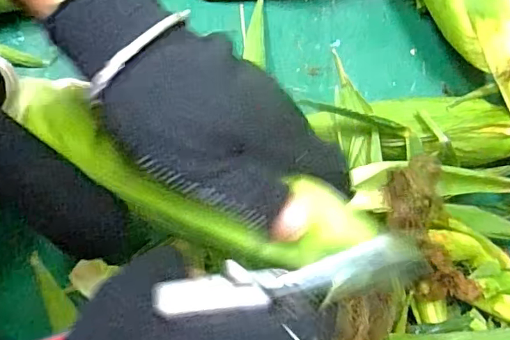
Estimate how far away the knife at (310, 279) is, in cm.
21.1
